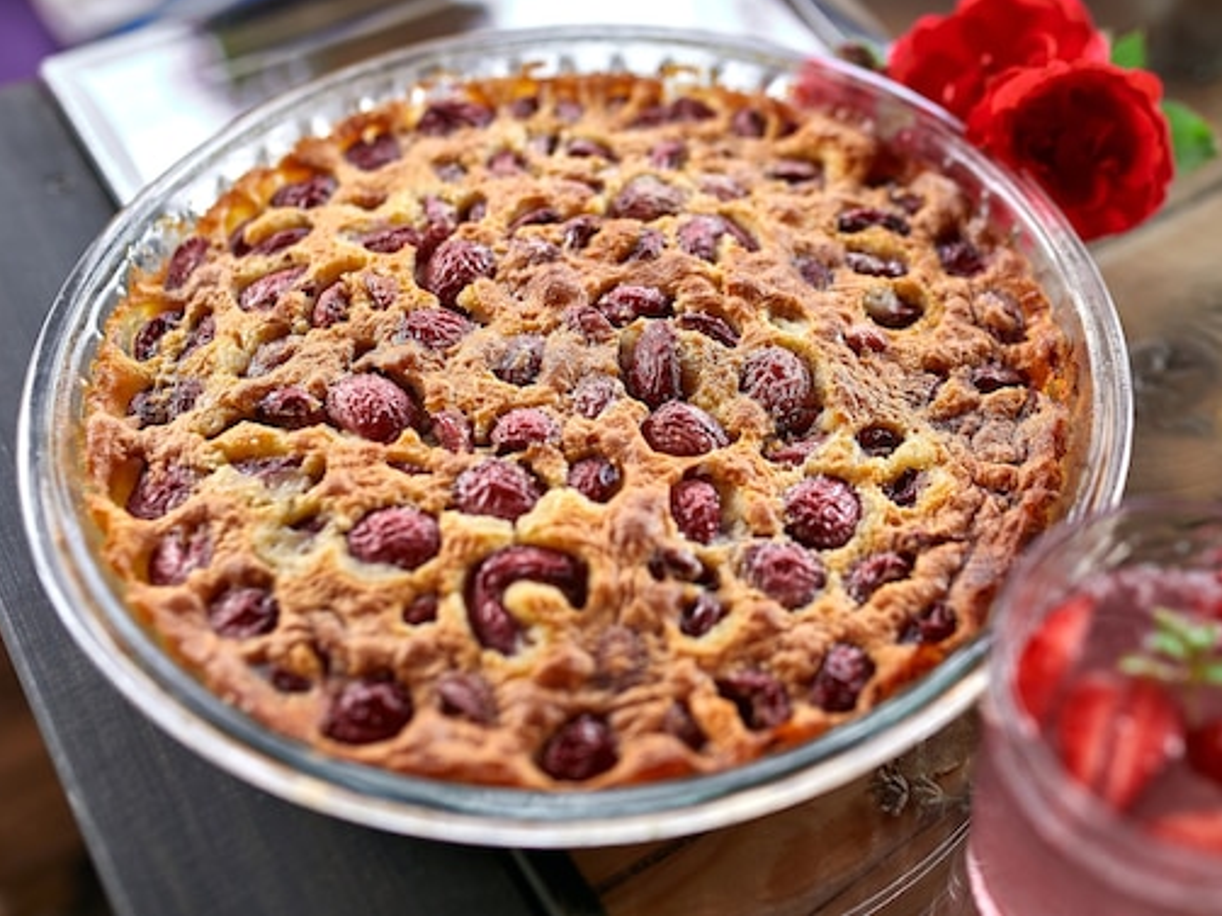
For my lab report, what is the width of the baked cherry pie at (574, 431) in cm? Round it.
25 cm
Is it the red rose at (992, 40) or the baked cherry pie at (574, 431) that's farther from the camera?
the red rose
